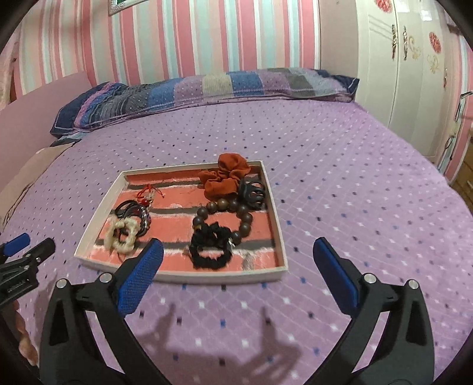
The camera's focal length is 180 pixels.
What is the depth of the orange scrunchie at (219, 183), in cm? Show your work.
Physical size ≈ 10.0 cm
Opposite edges: (204, 193), (245, 159)
Size in pixels = √((245 − 204)² + (193 − 159)²) = 53 px
Depth = focal length × physical size / size in pixels = 180 × 10.0 / 53 = 34.0 cm
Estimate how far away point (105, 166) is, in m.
0.492
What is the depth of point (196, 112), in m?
0.814
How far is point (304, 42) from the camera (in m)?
1.142
